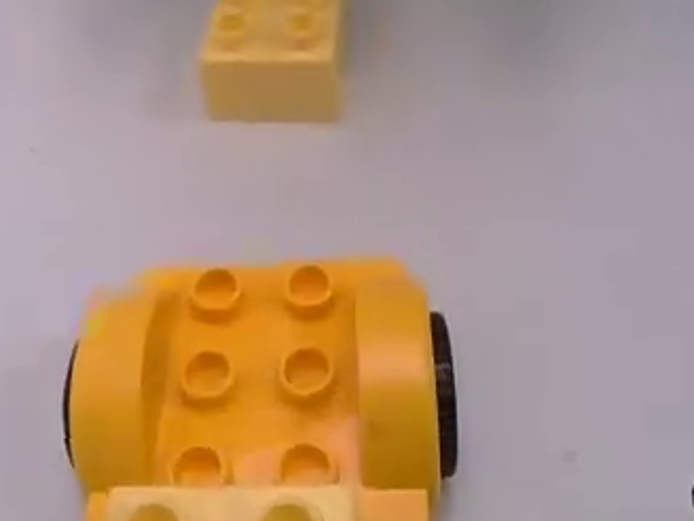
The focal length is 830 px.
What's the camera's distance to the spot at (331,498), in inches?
4.3 inches
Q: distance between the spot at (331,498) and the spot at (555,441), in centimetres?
5.7 centimetres
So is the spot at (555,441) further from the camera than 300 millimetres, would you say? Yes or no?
No
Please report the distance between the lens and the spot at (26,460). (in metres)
0.155 metres
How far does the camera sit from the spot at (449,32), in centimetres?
21.8 centimetres
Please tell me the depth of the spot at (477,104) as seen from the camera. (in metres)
0.202 metres
